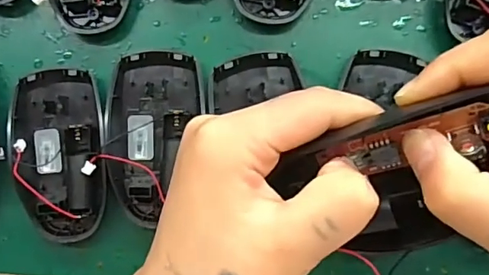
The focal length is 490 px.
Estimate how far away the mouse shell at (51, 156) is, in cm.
30.2
